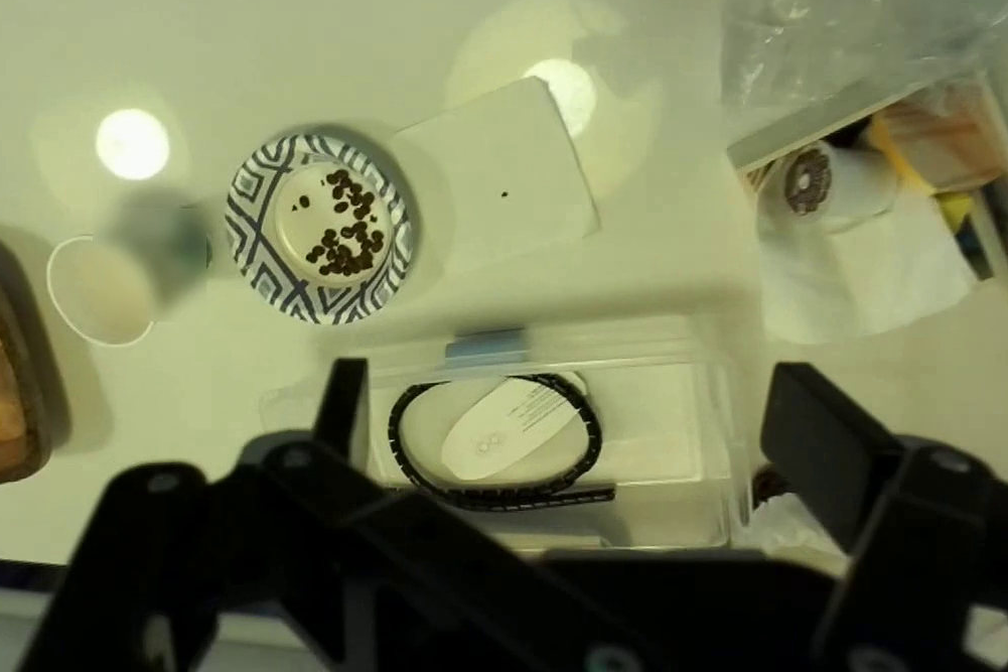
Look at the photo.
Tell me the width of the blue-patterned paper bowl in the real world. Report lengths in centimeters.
14.8 cm
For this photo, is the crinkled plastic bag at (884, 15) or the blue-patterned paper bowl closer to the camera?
The crinkled plastic bag
